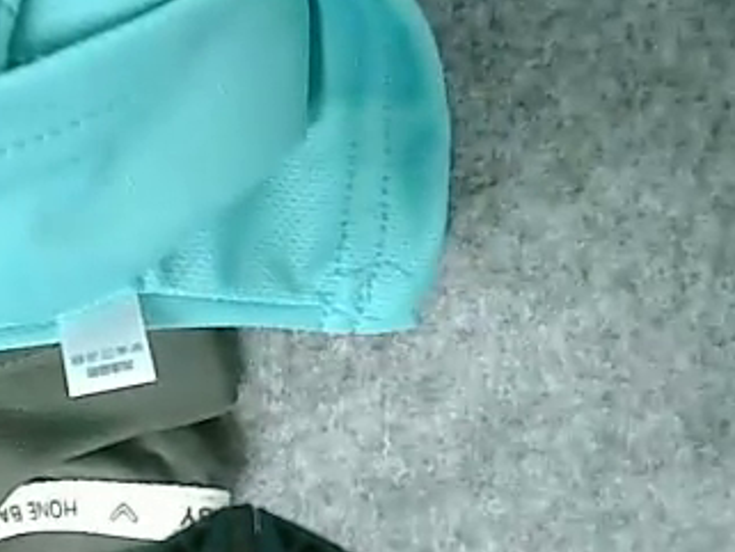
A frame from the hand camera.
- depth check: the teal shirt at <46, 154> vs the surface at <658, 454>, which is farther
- The surface at <658, 454>.
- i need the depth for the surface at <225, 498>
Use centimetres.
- Approx. 18.5cm.
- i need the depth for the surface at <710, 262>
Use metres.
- Approx. 0.191m.
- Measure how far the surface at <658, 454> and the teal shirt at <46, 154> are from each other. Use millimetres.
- Approx. 127mm.
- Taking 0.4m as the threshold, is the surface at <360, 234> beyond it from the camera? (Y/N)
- N.
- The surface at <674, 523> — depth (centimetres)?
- Approx. 20.2cm.
